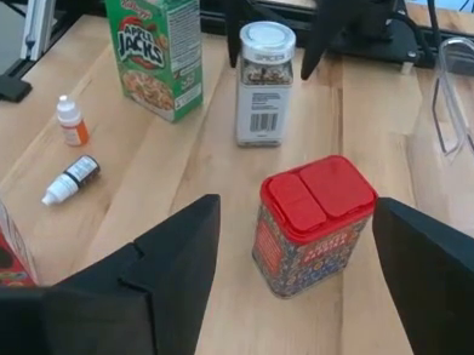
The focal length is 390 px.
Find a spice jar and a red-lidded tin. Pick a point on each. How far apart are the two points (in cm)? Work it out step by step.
Spice jar: at (262, 92), depth: about 31.8 cm
Red-lidded tin: at (315, 224), depth: about 22.0 cm
Offset across the image: about 9.2 cm
Depth offset = 31.8 - 22.0 = 9.8 cm
Distance = sqrt(offset across the image^2 + depth offset^2) = sqrt(9.2^2 + 9.8^2) = 13.4 cm
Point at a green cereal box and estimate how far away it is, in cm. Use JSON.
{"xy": [155, 38], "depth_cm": 32.1}
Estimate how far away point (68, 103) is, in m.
0.32
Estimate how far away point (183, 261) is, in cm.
7.4
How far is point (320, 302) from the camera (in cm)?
27.1
